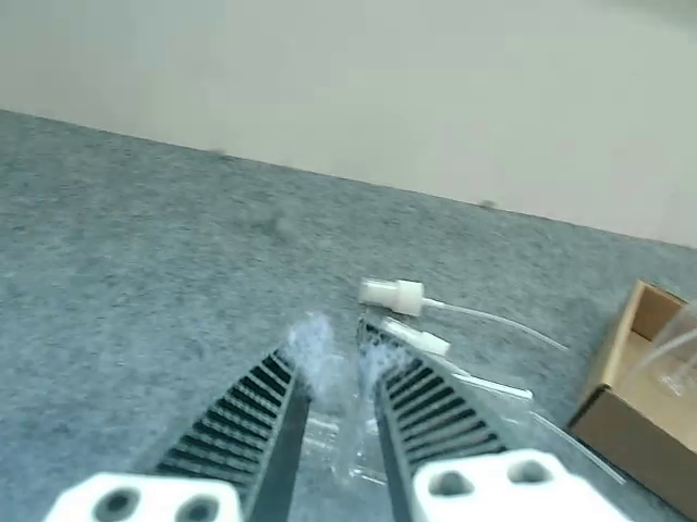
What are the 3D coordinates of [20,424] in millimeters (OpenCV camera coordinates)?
(-142, 71, 213)

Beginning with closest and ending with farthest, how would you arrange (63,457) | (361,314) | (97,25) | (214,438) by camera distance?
(214,438), (63,457), (361,314), (97,25)

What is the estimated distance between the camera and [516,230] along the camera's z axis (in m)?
0.479

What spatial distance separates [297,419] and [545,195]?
18.07 inches

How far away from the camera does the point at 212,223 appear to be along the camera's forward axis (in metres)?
0.363

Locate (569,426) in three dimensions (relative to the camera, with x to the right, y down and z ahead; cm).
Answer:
(12.8, 9.7, 28.7)

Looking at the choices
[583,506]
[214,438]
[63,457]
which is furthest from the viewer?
[63,457]

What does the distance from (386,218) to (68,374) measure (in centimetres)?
27.5

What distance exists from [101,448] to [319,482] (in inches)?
3.80

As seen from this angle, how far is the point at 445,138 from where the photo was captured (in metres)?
0.461

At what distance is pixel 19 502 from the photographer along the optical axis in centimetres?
18.9

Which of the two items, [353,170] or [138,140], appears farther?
[353,170]

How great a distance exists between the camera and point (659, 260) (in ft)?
1.659

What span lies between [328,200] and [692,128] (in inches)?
14.05

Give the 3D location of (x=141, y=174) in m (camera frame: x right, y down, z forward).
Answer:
(-0.164, -0.068, 0.390)

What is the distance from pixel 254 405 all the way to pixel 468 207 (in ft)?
1.384

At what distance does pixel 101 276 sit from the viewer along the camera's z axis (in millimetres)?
293

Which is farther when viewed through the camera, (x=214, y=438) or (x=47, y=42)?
(x=47, y=42)

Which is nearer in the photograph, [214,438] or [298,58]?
[214,438]

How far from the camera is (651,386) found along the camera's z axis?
0.340 meters

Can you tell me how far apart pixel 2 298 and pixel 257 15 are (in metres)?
0.273

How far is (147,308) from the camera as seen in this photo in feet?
0.929

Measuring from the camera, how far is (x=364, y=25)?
39.9 centimetres
